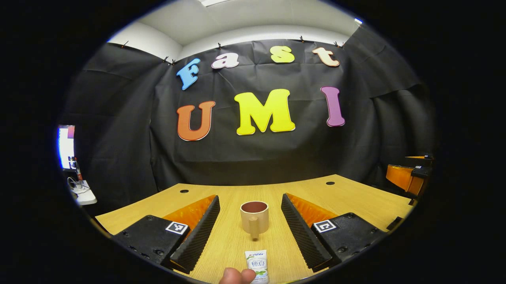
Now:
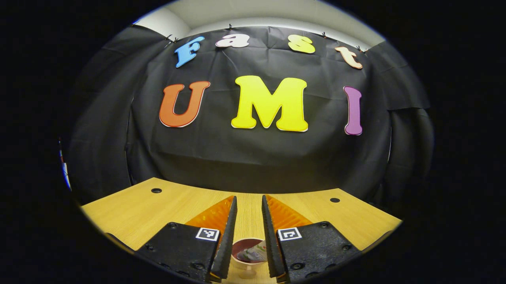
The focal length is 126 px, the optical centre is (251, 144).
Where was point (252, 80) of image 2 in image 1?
[247, 96]
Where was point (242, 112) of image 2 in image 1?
[243, 122]
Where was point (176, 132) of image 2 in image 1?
[194, 144]
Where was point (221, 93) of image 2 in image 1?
[225, 110]
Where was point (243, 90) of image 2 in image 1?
[241, 105]
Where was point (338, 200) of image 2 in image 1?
[333, 183]
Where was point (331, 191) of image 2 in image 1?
[327, 176]
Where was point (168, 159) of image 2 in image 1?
[191, 165]
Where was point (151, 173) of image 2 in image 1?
[176, 180]
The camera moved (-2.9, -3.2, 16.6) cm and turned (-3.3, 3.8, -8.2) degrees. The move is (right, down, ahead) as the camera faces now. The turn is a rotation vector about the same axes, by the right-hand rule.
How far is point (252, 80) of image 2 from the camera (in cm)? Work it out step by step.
In image 1: (247, 96)
Lens distortion: too large to triangulate
Estimated depth: about 50.7 cm
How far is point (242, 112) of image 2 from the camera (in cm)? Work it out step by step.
In image 1: (243, 122)
Lens distortion: too large to triangulate
Estimated depth: about 50.9 cm
